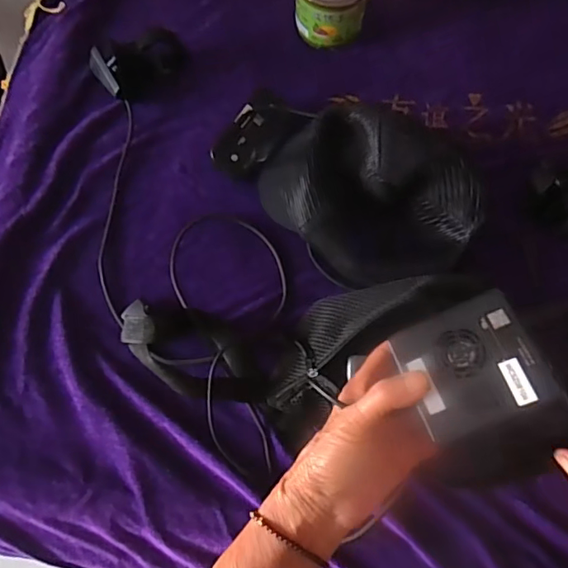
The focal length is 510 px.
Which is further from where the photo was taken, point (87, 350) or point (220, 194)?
point (220, 194)

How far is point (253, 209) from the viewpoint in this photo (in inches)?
21.73

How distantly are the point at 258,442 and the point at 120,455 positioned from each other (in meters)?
0.130

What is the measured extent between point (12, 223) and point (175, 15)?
32.3cm

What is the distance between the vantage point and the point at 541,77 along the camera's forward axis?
24.27 inches

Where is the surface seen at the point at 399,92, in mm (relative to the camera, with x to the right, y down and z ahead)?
(137, -227, 603)

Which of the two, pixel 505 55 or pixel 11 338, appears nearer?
pixel 11 338

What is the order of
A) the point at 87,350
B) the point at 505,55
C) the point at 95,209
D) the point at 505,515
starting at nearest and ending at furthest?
1. the point at 505,515
2. the point at 87,350
3. the point at 95,209
4. the point at 505,55

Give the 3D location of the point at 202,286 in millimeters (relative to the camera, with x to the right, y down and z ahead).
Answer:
(-85, 3, 531)

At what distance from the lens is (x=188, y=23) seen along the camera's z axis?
24.74 inches

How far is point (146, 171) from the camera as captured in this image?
574 mm

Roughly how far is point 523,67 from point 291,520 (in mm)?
583

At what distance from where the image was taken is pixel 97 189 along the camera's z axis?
0.568 metres

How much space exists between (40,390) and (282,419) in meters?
0.242

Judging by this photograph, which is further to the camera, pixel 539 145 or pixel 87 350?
pixel 539 145

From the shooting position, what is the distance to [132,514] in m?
0.460

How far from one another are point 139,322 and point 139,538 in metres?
0.198

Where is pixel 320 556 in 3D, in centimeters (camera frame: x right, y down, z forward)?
(2.2, 16.7, 31.1)

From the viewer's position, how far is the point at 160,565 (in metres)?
0.466

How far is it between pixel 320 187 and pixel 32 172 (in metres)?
0.324

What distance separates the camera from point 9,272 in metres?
0.528

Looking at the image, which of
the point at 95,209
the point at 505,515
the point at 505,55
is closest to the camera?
the point at 505,515

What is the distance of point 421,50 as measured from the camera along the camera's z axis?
0.615 metres
